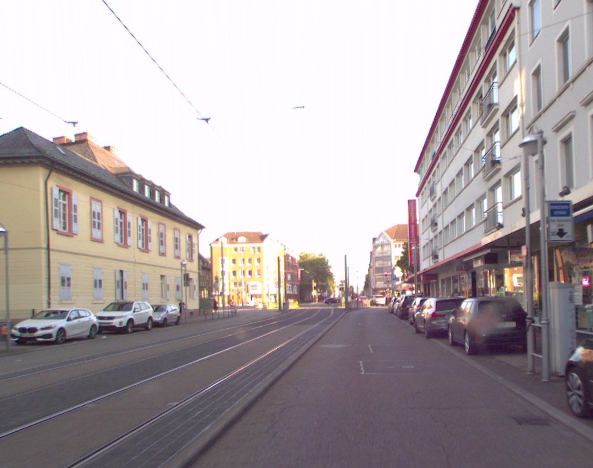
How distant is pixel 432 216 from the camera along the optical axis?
47.5 m

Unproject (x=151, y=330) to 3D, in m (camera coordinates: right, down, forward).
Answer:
(-8.14, 5.58, 30.67)

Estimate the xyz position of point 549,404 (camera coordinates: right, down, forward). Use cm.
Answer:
(344, 228, 653)

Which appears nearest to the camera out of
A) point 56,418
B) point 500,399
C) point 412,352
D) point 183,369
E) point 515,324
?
point 56,418

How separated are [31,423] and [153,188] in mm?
41246

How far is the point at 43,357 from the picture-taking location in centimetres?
1712

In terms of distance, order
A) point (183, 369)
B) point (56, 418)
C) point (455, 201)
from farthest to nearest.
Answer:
point (455, 201)
point (183, 369)
point (56, 418)

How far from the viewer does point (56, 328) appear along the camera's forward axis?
22.1m

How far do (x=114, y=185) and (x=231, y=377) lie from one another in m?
29.5

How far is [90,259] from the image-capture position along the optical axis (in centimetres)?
3326

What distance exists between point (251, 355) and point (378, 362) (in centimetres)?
343

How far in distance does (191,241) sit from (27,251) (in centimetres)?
2385

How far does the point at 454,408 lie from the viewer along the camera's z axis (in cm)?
673

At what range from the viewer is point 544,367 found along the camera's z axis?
8.30 m

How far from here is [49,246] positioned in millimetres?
29187

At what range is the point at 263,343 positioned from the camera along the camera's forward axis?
1696 cm

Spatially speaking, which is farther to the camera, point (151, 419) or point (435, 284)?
point (435, 284)

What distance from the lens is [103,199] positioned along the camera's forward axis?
35452mm

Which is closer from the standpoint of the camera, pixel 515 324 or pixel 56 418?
pixel 56 418

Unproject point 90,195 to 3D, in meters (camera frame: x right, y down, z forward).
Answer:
(-12.26, -2.13, 33.93)

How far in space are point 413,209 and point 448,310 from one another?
43.0 meters

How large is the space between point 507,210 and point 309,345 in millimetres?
12422

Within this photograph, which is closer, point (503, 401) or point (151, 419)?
point (151, 419)
